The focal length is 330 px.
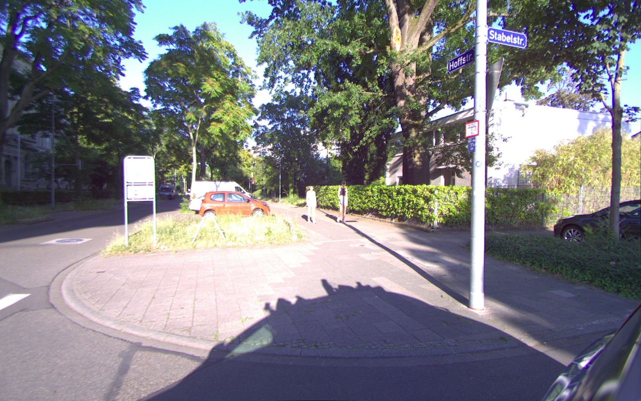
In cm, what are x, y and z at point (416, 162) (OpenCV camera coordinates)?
(456, -150, 1501)

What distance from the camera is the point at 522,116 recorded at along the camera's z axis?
58.8ft

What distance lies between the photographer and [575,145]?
13.0 meters

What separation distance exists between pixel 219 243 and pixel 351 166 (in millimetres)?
16643

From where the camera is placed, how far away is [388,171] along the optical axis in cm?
2870

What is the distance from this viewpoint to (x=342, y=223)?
13644 mm

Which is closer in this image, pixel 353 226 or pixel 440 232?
pixel 440 232

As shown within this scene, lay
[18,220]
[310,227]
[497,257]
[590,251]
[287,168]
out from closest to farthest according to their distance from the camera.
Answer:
[590,251]
[497,257]
[310,227]
[18,220]
[287,168]

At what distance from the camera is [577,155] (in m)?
13.4

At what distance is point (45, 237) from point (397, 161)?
23.3 m

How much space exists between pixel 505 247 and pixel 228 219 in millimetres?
9656

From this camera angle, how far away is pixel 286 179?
45.4 m

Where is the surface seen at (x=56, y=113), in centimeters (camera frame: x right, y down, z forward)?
(-1857, -569, 2367)

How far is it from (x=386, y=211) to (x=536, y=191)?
5712mm

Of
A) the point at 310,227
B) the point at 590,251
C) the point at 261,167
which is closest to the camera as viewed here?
the point at 590,251

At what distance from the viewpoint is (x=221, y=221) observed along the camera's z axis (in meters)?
11.3

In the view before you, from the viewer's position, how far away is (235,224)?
11.8m

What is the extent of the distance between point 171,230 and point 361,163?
16.6m

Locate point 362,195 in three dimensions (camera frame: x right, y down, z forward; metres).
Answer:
(2.34, -0.05, 16.88)

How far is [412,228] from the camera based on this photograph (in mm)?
11878

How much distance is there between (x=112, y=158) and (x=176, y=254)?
138ft

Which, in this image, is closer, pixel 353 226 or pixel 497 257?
pixel 497 257

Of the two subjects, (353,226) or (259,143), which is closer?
(353,226)
